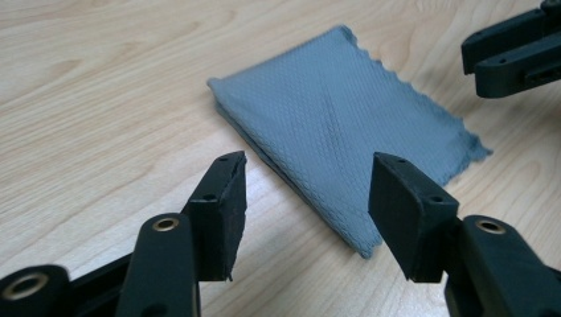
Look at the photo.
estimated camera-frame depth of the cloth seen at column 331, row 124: 7 inches
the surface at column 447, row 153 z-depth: 7 inches
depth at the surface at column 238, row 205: 3 inches
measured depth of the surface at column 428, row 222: 3 inches
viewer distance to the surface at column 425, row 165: 6 inches
